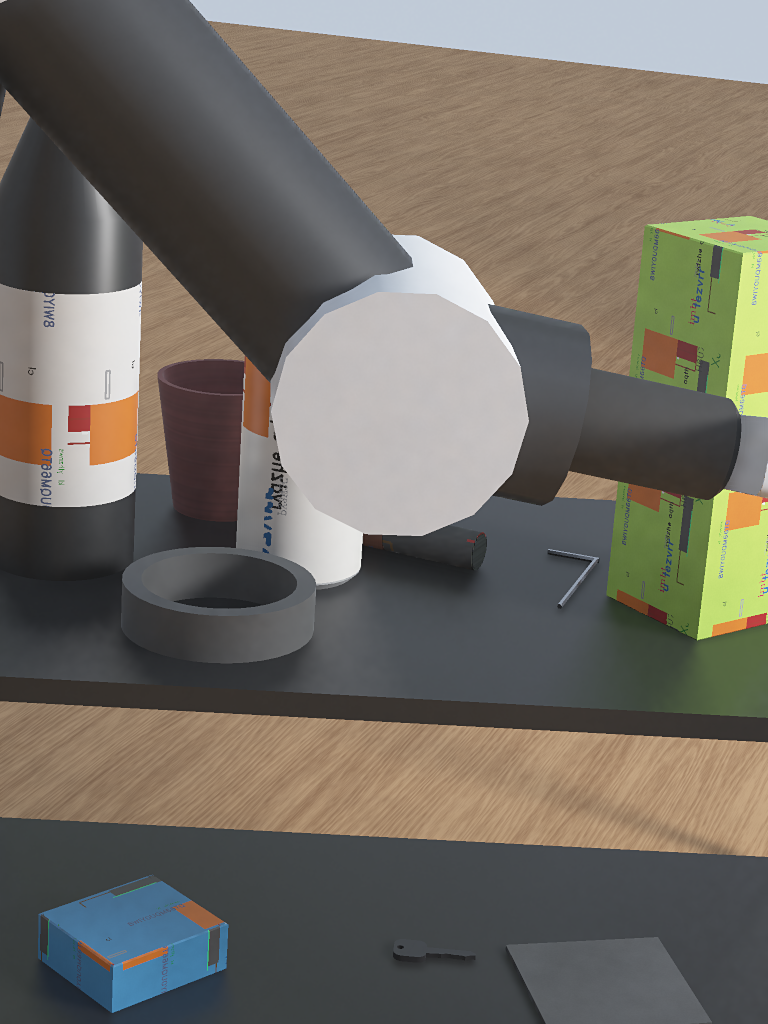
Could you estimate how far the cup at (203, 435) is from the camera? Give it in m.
1.20m

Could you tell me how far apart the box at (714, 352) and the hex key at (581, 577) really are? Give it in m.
0.16m

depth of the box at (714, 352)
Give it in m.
1.06m

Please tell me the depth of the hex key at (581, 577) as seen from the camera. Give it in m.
1.17m

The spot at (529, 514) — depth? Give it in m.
1.27m

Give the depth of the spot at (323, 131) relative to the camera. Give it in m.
4.06m

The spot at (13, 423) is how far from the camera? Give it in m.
1.10m

